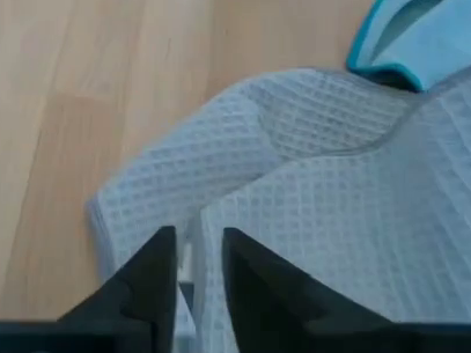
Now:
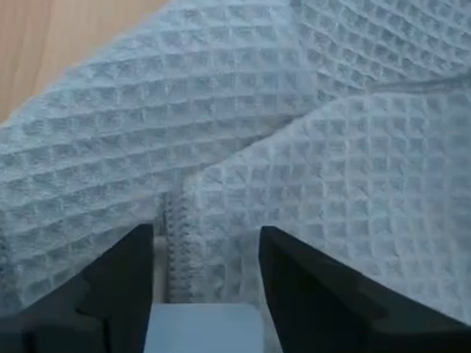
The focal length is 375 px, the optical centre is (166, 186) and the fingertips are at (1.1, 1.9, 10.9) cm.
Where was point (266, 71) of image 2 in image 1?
[244, 150]
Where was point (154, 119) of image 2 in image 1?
[183, 179]
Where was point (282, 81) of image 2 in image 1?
[254, 155]
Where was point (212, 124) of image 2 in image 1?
[215, 180]
